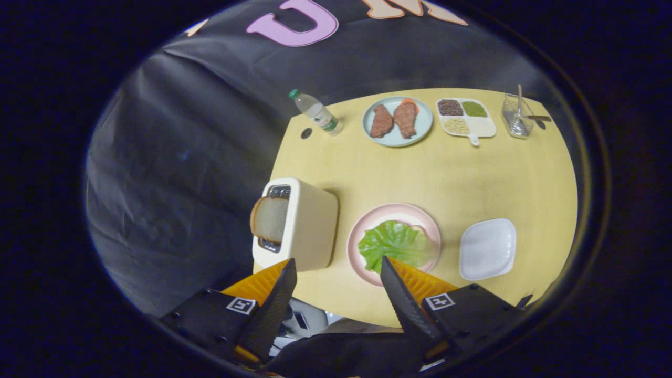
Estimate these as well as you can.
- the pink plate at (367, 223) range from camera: 39 cm
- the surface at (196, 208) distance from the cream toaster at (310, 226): 61 cm
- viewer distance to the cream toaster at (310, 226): 35 cm
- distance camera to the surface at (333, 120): 49 cm
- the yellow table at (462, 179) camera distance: 32 cm
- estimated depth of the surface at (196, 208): 57 cm
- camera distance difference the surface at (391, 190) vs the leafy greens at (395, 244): 6 cm
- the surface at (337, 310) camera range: 37 cm
